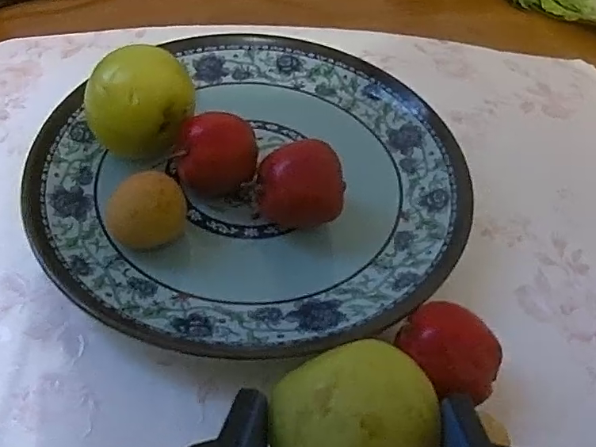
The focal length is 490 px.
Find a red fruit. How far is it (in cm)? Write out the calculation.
Pixel: (451, 349)
Edge pixels: (418, 307), (490, 394)
Size in pixels = sqrt((490 - 418)^2 + (394 - 307)^2) = 113 px
True size ≈ 3.4 cm
Depth = focal length * true size / size in pixels = 490 * 3.4 / 113 = 14.7 cm
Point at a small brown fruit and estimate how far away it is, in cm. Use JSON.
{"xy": [146, 221], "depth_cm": 14.6}
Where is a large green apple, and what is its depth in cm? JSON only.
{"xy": [356, 429], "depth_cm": 10.3}
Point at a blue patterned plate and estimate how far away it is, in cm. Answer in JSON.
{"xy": [418, 245], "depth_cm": 17.8}
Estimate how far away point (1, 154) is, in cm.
17.3
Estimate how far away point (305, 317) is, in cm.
15.3
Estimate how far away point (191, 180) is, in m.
0.163
